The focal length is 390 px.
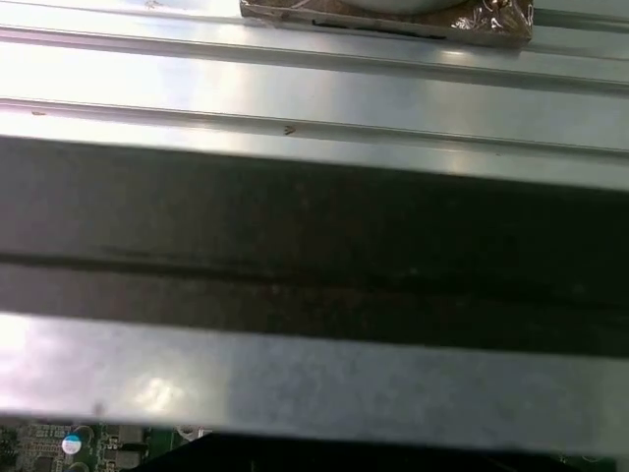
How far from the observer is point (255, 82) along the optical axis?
0.209m

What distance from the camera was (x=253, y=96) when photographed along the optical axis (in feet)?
0.684

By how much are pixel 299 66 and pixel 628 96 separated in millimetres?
187

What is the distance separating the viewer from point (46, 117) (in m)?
0.204

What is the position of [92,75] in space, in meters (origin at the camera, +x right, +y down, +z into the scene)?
(-0.117, -0.088, 0.206)

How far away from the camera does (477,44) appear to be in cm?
21.6

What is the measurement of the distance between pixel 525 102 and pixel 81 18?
0.811ft

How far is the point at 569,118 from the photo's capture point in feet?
0.704

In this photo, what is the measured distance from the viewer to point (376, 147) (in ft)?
0.688

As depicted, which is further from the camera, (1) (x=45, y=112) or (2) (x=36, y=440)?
(1) (x=45, y=112)

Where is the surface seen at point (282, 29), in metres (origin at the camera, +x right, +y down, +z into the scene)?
(-0.016, -0.116, 0.212)

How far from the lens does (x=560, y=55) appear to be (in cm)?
21.8

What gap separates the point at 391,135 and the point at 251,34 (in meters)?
0.094

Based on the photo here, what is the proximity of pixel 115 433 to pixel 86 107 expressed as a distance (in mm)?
162

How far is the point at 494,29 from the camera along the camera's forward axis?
208 millimetres

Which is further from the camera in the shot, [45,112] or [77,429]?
[45,112]
